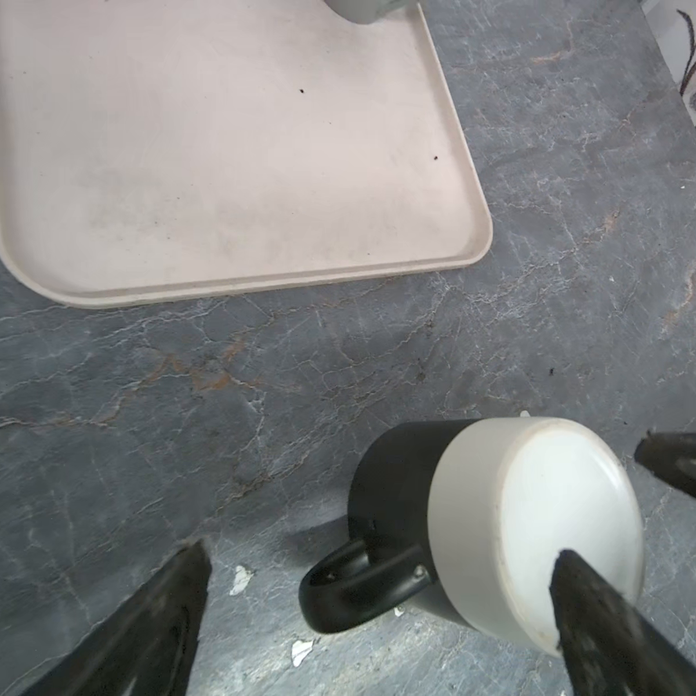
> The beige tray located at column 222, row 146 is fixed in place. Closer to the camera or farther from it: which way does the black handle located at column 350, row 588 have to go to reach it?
farther
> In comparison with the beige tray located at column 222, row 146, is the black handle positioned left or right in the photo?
right
